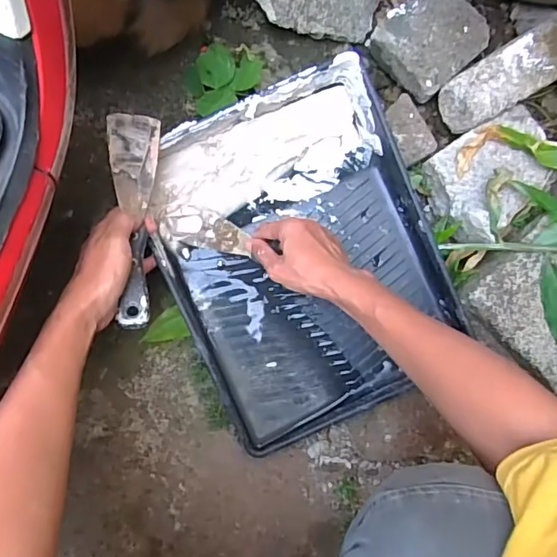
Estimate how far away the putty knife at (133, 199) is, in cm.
48.5
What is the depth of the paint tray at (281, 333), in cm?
56.1
